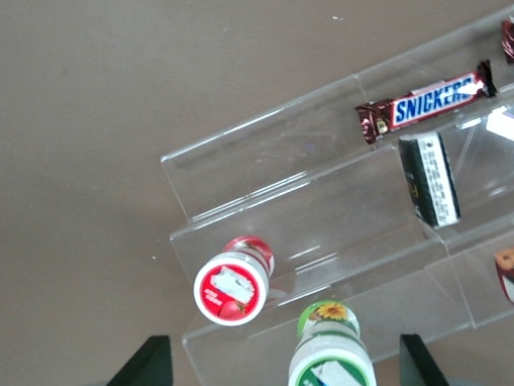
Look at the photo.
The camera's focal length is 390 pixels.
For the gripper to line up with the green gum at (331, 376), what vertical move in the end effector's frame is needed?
5.9cm down.

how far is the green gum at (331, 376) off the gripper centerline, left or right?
2.1cm right.

